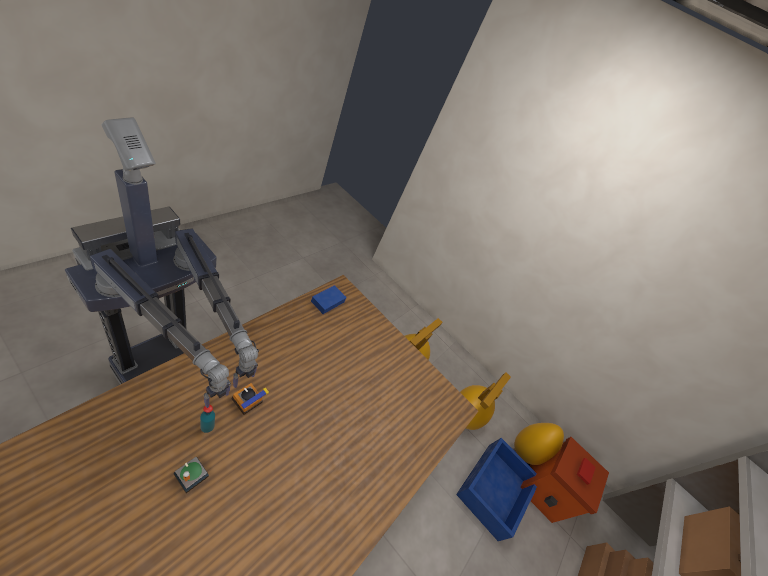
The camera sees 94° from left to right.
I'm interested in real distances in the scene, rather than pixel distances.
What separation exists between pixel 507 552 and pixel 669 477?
138.7 centimetres

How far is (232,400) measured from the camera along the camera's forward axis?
2000 millimetres

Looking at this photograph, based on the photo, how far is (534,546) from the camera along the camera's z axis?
287.0 cm

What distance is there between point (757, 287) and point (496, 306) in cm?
178.2

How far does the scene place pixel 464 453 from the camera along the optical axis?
317.9 cm

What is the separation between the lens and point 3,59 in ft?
6.69

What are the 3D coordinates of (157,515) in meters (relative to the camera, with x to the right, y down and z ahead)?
(-0.993, 0.997, 1.579)

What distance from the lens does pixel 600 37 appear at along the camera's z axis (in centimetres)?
227.4

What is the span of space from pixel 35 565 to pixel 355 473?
4.318 ft

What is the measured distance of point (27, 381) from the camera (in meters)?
2.40

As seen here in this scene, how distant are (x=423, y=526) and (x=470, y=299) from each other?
6.660 feet

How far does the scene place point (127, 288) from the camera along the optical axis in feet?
4.90

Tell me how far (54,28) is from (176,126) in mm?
931

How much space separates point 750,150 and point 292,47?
134.92 inches

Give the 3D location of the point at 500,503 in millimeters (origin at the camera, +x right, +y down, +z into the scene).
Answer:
(960, 1776, 2969)

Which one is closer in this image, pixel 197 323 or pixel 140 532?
pixel 140 532

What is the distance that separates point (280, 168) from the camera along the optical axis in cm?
417.7

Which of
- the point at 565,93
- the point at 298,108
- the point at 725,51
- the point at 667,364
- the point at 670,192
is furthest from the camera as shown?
the point at 298,108

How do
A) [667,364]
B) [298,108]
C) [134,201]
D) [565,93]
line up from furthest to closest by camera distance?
[298,108] → [667,364] → [565,93] → [134,201]

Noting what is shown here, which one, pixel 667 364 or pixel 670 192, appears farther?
pixel 667 364

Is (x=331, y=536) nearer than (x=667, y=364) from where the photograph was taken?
Yes

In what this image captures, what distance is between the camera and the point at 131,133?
1319 mm

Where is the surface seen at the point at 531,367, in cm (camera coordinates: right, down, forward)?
(144.6, 77.9, 353.1)
